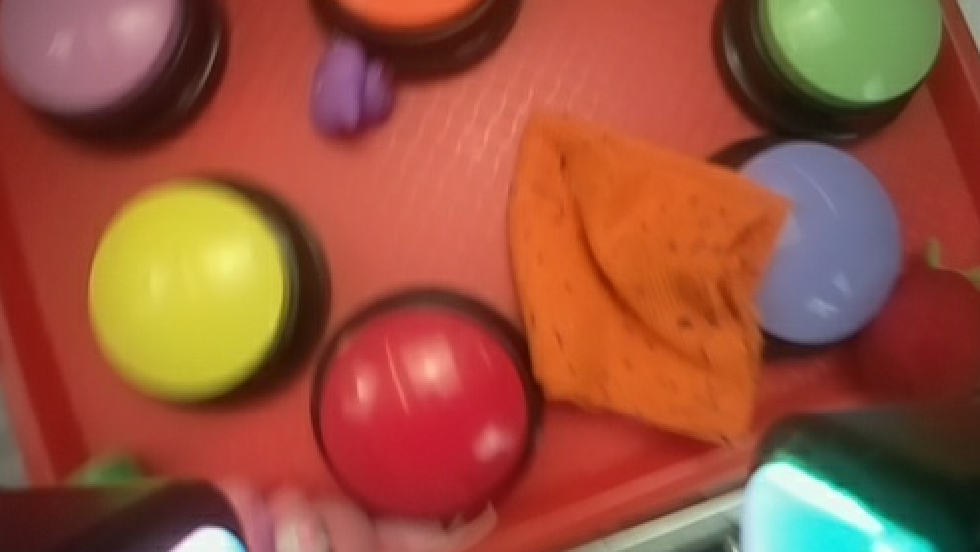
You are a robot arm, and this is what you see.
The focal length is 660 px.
- Can you estimate how wide the orange cloth actually is? A rough figure will do.
- roughly 0.08 m
